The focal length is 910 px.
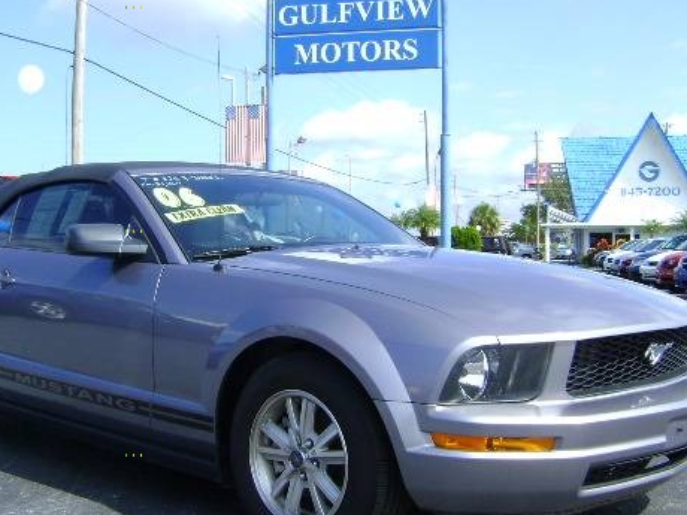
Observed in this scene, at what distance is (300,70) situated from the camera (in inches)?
853

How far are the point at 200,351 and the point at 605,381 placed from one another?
1580mm

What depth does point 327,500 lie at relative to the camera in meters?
3.36

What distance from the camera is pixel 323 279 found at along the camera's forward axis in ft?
11.7

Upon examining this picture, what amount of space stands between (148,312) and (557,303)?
1723 millimetres

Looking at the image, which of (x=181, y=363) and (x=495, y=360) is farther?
(x=181, y=363)

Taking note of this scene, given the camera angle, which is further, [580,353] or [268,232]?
[268,232]

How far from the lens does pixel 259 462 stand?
3.56 metres

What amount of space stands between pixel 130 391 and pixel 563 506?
1.91 metres

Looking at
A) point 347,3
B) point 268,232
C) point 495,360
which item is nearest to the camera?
point 495,360

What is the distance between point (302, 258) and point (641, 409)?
1.49m

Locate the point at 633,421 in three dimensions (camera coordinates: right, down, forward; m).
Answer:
(1.03, 0.58, 3.23)

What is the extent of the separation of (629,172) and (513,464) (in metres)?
63.2

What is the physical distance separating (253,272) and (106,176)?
121 centimetres

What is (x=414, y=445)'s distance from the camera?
3.09m

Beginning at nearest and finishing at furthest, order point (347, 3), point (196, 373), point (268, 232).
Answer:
point (196, 373) < point (268, 232) < point (347, 3)

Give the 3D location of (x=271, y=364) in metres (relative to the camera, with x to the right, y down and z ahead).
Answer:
(-0.28, 0.42, 3.50)

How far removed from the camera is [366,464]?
3182mm

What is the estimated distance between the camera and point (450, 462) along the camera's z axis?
305 cm

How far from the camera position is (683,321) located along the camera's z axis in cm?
363

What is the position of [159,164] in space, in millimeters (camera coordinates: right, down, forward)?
(-950, -477, 4643)

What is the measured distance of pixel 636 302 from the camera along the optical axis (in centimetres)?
364

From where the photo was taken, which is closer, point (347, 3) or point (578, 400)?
point (578, 400)
